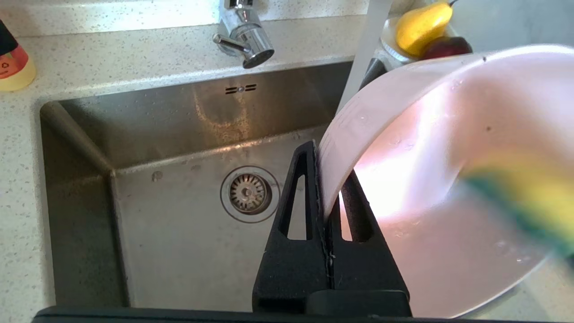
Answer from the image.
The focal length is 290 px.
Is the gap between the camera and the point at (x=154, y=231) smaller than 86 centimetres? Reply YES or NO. YES
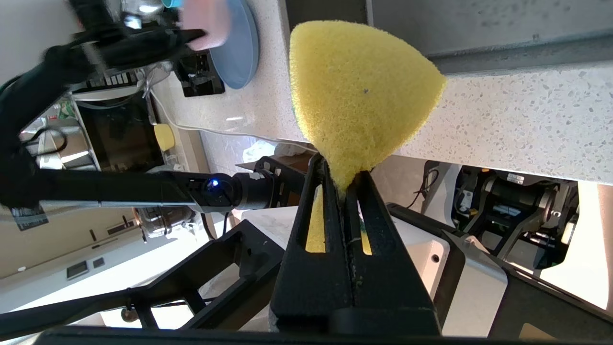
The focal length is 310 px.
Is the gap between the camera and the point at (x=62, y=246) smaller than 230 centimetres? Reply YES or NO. NO
